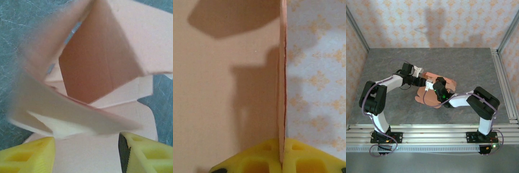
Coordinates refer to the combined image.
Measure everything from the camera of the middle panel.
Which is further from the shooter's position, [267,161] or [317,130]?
[317,130]

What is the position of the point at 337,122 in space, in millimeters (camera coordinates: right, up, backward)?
(230, -108, -528)

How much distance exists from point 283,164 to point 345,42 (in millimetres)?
429

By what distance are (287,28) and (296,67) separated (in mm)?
107

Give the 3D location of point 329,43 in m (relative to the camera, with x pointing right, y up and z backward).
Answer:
(0.172, 0.108, -0.438)

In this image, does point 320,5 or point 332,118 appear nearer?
point 320,5

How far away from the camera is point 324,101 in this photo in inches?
20.23

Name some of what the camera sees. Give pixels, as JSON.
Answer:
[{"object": "paper box", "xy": [204, 83]}]

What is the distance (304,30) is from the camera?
44.7 centimetres

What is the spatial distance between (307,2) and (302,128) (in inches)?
14.50

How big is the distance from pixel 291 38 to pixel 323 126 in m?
0.28

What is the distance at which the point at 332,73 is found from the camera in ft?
1.54

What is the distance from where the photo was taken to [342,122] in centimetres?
52.3

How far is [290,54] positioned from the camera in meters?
0.49

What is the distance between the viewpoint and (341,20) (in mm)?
406

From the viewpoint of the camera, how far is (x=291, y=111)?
56.7 cm

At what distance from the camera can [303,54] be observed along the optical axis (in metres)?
0.47
